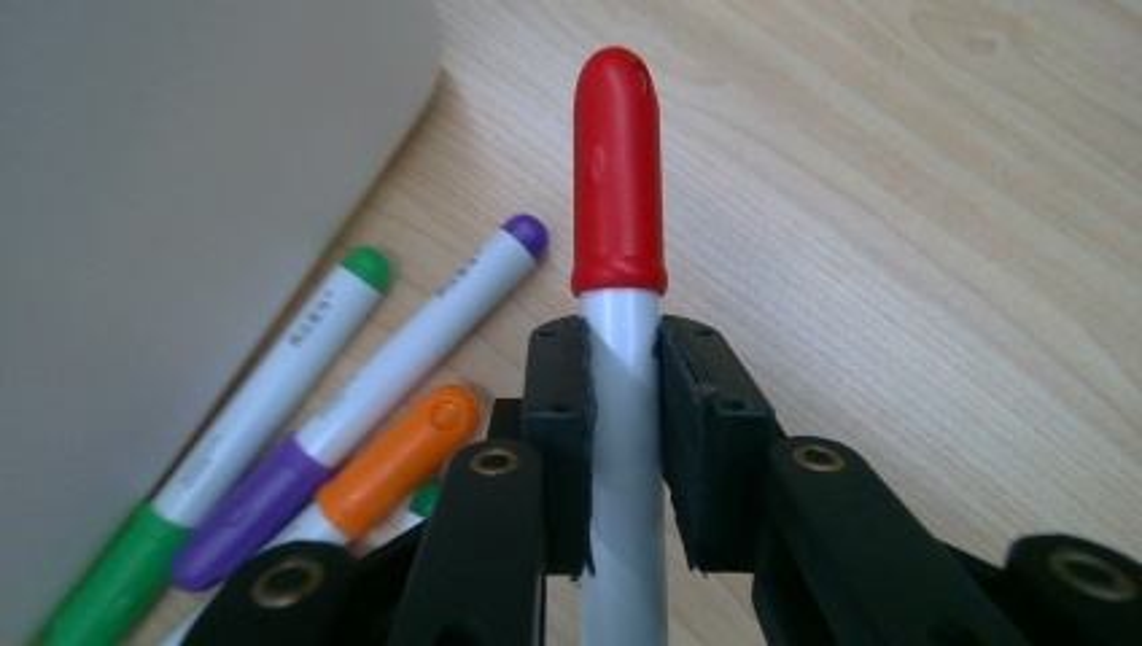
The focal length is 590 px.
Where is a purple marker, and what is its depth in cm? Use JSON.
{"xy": [405, 353], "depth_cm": 15.8}
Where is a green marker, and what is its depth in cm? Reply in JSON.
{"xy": [270, 405], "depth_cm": 15.6}
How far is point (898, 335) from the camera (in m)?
0.17
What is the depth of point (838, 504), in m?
0.06
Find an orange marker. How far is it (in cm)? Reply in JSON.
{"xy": [391, 467], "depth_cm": 14.9}
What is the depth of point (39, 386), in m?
0.11
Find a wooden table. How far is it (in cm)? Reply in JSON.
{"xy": [914, 203], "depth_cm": 17.6}
